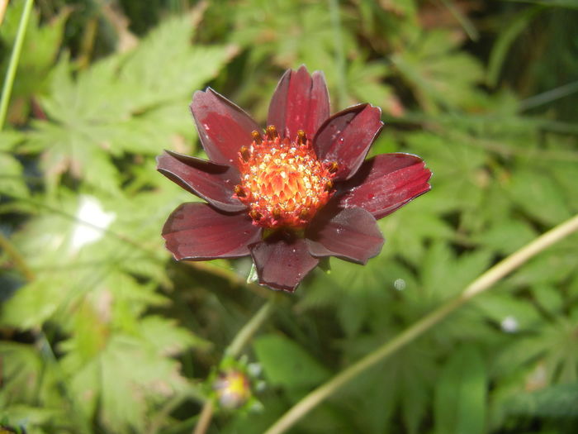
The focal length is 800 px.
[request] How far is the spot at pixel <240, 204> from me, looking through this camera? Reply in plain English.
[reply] That's 120mm.
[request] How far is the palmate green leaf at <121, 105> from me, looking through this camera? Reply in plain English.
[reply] That's 162mm.
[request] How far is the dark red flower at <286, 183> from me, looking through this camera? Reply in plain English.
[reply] That's 117mm.
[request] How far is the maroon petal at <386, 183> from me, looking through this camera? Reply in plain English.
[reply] That's 117mm.
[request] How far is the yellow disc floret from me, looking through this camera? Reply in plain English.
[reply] That's 117mm.
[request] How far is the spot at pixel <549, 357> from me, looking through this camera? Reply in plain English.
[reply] That's 168mm.
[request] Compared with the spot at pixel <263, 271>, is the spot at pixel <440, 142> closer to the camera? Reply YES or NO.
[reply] NO
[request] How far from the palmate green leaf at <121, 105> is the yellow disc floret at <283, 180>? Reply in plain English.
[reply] Somewhere around 59mm.
